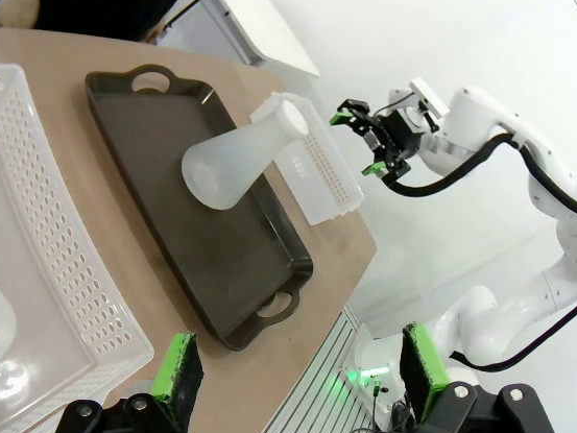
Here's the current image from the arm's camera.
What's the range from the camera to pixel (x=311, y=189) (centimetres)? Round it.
75

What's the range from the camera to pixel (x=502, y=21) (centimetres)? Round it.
127

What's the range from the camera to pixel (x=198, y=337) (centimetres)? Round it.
41

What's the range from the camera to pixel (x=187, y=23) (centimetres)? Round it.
191

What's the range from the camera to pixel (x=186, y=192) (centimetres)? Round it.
50

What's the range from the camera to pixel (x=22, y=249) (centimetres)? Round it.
28

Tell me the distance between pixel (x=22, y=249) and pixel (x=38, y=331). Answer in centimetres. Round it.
7

